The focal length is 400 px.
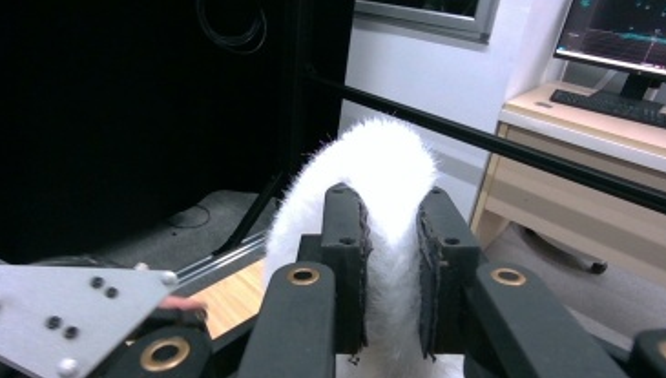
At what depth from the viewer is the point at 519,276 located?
0.070 metres

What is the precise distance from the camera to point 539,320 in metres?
0.058

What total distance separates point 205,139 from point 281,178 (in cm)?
35.0

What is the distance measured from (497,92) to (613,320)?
0.988 m

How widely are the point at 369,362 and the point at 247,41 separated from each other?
1.593 metres

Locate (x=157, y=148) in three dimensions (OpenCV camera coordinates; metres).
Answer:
(-0.660, -0.152, 1.523)

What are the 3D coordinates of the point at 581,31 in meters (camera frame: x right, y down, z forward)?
(0.887, -0.562, 1.368)

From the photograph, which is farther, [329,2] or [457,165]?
[457,165]

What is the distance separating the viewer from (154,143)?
1500 millimetres

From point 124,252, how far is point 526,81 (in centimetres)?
168.0

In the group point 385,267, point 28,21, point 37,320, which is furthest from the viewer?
point 28,21

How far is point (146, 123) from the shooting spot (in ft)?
4.739

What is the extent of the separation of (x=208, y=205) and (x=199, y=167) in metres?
0.337

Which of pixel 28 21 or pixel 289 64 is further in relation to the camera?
pixel 289 64

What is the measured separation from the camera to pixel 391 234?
0.318 ft

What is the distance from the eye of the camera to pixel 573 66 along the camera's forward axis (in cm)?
165.7

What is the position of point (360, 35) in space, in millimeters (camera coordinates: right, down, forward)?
(109, -604, 1552)

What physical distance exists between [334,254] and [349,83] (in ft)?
5.419

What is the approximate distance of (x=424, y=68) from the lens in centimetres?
141.7

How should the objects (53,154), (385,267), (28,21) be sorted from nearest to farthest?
(385,267)
(28,21)
(53,154)

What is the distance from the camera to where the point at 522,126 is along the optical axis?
1.253 metres

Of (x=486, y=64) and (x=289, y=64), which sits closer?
(x=486, y=64)

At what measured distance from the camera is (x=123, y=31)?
125.5 cm
